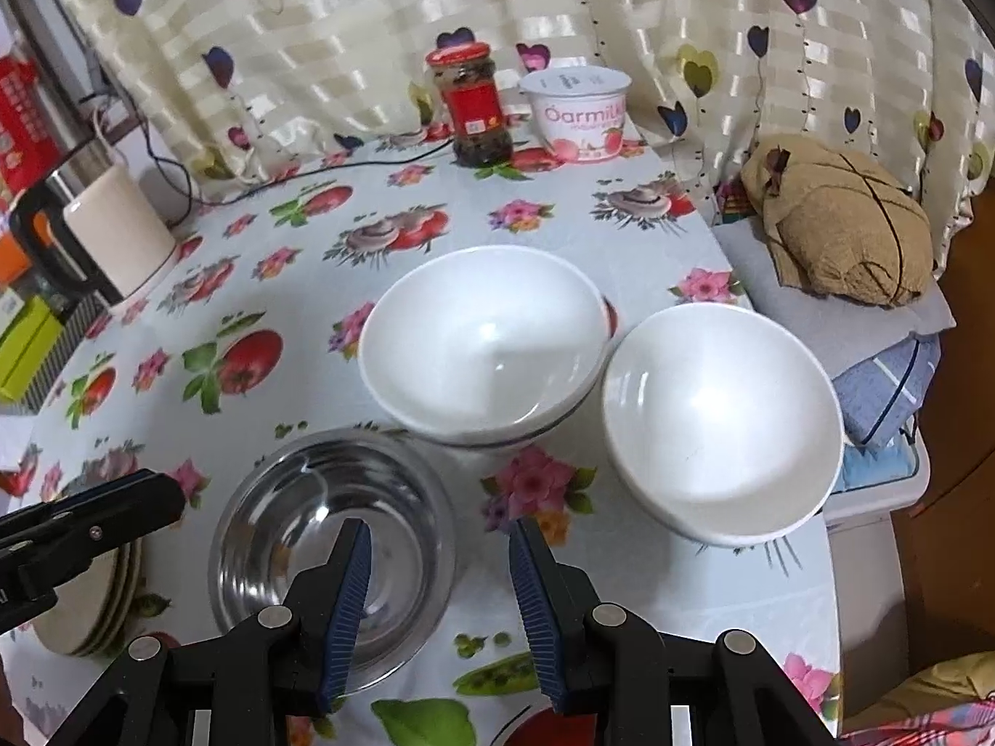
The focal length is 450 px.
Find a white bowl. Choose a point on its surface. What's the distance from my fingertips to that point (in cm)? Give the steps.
Where the fingertips would meet: at (439, 537), depth ≈ 12.9 cm
White bowl: at (486, 342), depth ≈ 22.6 cm
Ahead = object depth − fingertip depth = 22.6 − 12.9 = 9.7 cm
Right of the fingertips ≈ 2.5 cm
Down from the fingertips ≈ -7.3 cm
Straight-line distance = √(ahead² + right² + down²) = √(9.7² + 2.5² + (-7.3)²) = 12.4 cm
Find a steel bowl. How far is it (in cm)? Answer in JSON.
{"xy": [281, 522], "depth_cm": 22.0}
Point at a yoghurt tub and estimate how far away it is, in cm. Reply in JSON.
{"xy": [579, 102], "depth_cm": 32.3}
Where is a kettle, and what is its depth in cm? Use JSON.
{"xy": [111, 243], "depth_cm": 43.2}
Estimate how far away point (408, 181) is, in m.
0.446
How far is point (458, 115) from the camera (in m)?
0.373
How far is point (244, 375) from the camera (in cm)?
32.9
